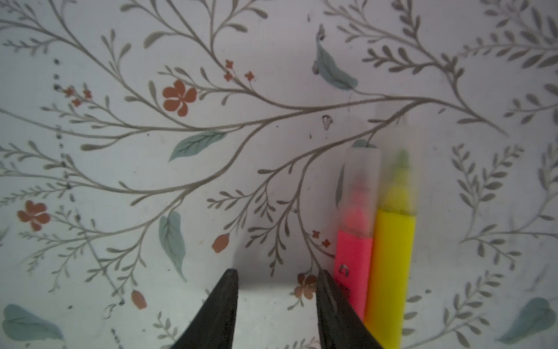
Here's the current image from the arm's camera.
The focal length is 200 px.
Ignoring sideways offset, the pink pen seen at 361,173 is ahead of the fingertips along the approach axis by 2.2 cm.
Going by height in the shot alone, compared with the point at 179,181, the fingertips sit lower.
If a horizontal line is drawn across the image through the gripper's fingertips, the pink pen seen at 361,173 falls above it.
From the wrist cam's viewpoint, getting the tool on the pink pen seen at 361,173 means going up.
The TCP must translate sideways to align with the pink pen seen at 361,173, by 4.2 cm to the right.
